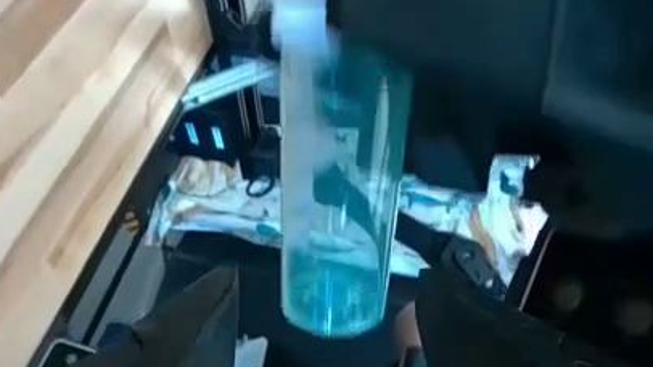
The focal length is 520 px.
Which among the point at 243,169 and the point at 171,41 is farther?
the point at 243,169

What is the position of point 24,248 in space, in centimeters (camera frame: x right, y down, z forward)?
(-23.0, 5.0, 37.9)

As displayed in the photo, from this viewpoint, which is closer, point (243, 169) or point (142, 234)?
point (243, 169)

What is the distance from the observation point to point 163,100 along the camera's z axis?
0.557m

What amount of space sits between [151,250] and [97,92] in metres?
2.214

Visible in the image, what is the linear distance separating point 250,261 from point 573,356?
8.889ft

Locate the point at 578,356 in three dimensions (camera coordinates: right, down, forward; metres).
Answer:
(0.033, 0.023, 0.070)

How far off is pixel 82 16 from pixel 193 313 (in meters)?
0.396

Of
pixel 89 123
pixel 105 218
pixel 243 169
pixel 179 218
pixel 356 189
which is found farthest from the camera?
pixel 179 218

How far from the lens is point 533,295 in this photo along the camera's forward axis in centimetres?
14.3

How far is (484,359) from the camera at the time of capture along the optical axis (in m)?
0.080

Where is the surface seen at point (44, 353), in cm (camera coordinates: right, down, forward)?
(-24.1, 14.5, 42.1)

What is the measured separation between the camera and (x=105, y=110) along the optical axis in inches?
17.88

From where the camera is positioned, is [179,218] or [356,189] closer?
[356,189]

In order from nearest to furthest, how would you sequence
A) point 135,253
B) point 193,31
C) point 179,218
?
point 193,31, point 135,253, point 179,218

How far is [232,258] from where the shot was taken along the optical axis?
106.96 inches

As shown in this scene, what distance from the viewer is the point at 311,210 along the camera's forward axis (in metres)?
0.114

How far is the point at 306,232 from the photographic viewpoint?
116 millimetres

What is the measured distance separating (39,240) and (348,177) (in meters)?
0.368

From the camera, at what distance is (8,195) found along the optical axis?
35.5cm

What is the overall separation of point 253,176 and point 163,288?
1950mm

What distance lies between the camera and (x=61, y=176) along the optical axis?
408 mm

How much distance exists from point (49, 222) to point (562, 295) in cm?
38.7
